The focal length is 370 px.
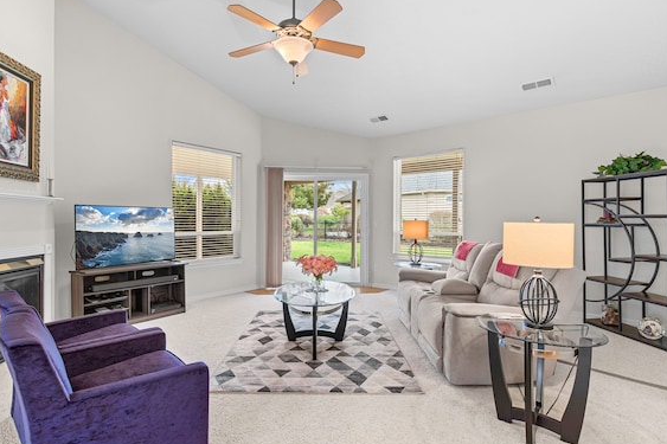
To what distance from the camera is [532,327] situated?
2.18m

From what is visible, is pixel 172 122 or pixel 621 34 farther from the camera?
pixel 172 122

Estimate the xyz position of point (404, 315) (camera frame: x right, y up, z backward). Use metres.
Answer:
(0.77, -1.01, -4.05)

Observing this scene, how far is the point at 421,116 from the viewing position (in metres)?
5.33

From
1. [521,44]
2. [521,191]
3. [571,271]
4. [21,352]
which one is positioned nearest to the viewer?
[21,352]

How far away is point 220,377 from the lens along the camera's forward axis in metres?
2.75

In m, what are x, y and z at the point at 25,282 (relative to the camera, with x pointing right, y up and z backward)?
(-2.71, -0.53, -3.16)

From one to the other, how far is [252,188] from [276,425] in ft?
14.5

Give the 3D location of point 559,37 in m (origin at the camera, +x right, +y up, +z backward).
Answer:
(1.92, 1.58, -3.23)

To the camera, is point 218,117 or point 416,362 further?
point 218,117

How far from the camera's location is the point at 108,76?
423 centimetres

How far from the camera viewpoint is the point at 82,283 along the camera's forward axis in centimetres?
368

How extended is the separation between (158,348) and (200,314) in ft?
8.07

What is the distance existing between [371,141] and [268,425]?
203 inches

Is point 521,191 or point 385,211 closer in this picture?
point 521,191

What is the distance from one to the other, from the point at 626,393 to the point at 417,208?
380 cm

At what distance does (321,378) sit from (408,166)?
13.9ft

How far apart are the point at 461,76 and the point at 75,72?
4206 mm

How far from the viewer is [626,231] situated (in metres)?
3.78

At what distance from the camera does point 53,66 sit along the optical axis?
358cm

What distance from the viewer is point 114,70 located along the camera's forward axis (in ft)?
14.1

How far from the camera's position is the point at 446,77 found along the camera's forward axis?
13.6 ft

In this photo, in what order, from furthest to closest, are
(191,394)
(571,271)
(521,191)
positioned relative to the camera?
(521,191), (571,271), (191,394)
